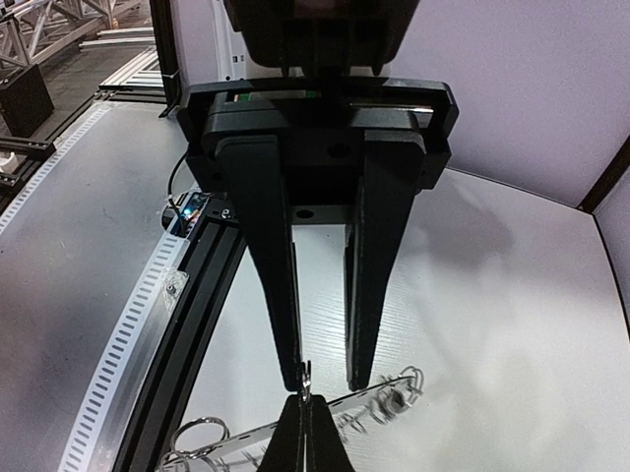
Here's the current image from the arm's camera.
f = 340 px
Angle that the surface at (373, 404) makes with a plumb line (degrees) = 87
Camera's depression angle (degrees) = 52
